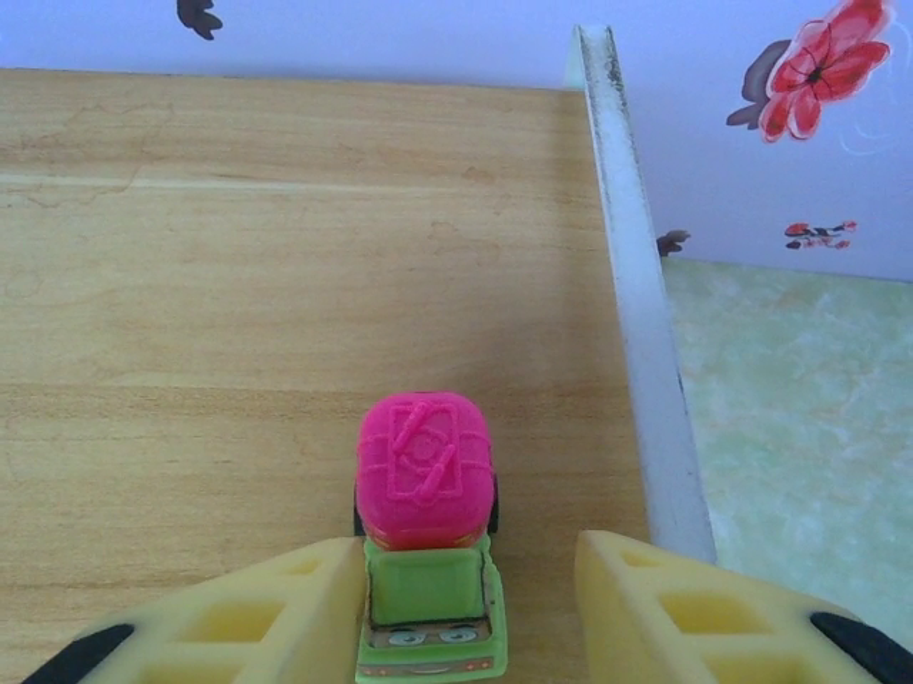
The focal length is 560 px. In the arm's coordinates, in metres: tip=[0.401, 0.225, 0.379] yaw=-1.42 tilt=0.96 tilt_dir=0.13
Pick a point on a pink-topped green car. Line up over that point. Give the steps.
Pink-topped green car: pixel (427, 542)
Spot straight below the gripper: (470, 560)
Gap right in the picture ≈ -0.008 m
Gap up in the picture ≈ 0.002 m
Picture right, in the arm's axes = (cos(yaw), sin(yaw)) = (cos(-1.42), sin(-1.42)) = (0.150, -0.989)
Picture up, in the arm's axes = (-sin(yaw), cos(yaw)) = (0.989, 0.150)
Move = gap right * picture right + gap up * picture up = -0.008 * (0.150, -0.989) + 0.002 * (0.989, 0.150) = (0.001, 0.008) m
Goal = tip + move = (0.401, 0.225) + (0.001, 0.008) = (0.402, 0.233) m
Length of the move = sqrt(0.001^2 + 0.008^2) = 0.008 m
Already lined up (within 0.02 m)? 0.008 < 0.02, so yes
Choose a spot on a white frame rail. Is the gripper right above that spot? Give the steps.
White frame rail: pixel (635, 285)
Spot straight below the gripper: (470, 560)
Gap right in the picture ≈ 0.040 m
Gap up in the picture ≈ 0.062 m
Picture right, in the arm's axes = (cos(yaw), sin(yaw)) = (cos(-1.42), sin(-1.42)) = (0.150, -0.989)
Picture up, in the arm's axes = (-sin(yaw), cos(yaw)) = (0.989, 0.150)
Move = gap right * picture right + gap up * picture up = 0.040 * (0.150, -0.989) + 0.062 * (0.989, 0.150) = (0.067, -0.030) m
Goal = tip + move = (0.401, 0.225) + (0.067, -0.030) = (0.468, 0.195) m
Length of the move = sqrt(0.067^2 + (-0.030)^2) = 0.073 m
Lined up (within 0.02 m)? 0.073 >= 0.02, so no
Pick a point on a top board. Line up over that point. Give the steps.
Top board: pixel (216, 285)
Spot straight below the gripper: (470, 560)
Gap right in the picture ≈ -0.070 m
Gap up in the picture ≈ 0.078 m
Picture right, in the arm's axes = (cos(yaw), sin(yaw)) = (cos(-1.42), sin(-1.42)) = (0.150, -0.989)
Picture up, in the arm's axes = (-sin(yaw), cos(yaw)) = (0.989, 0.150)
Move = gap right * picture right + gap up * picture up = -0.070 * (0.150, -0.989) + 0.078 * (0.989, 0.150) = (0.067, 0.081) m
Goal = tip + move = (0.401, 0.225) + (0.067, 0.081) = (0.468, 0.306) m
Length of the move = sqrt(0.067^2 + 0.081^2) = 0.105 m
Already lined up (within 0.02 m)? 0.105 >= 0.02, so no
